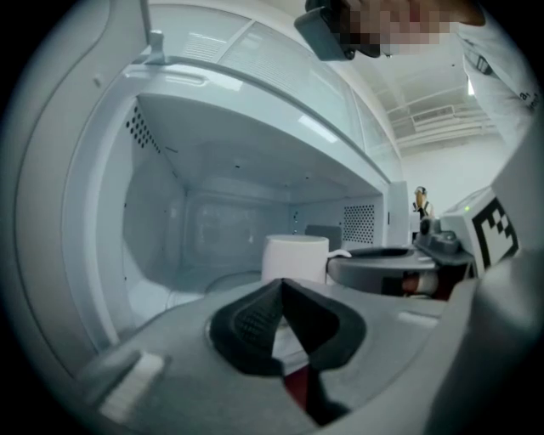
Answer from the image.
Prompt: Check whether point (371, 144) lies at a greater depth than point (371, 115). Answer yes or no.
Response: no

Prompt: Need depth of point (370, 145) from the camera.
Response: 1.051 metres, roughly.

Prompt: Which is at less depth: point (375, 154) or point (351, 121)?
Response: point (351, 121)

Prompt: Length of the straight line joining point (347, 122) and point (351, 121)?
Response: I'd say 0.109 metres.

Prompt: Between point (375, 154) and point (371, 115), what's the distance?
Response: It comes to 0.799 metres.

Prompt: Kindly provide the distance between point (371, 144) and point (370, 145).
Response: That's roughly 0.095 metres.

Prompt: Quick one: depth of point (347, 122)?
Response: Point (347, 122) sits about 0.831 metres away.

